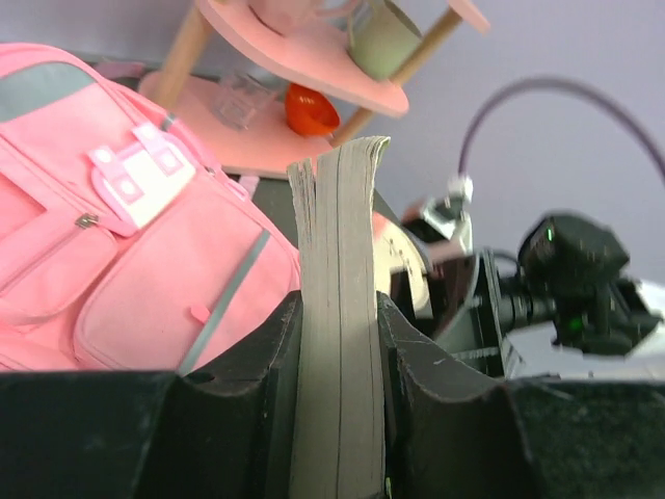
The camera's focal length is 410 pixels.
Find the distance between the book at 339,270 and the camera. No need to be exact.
13cm or so.
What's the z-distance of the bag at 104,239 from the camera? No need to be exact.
Depth: 33cm.
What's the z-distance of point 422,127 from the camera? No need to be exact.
Point 422,127 sits about 84cm away.
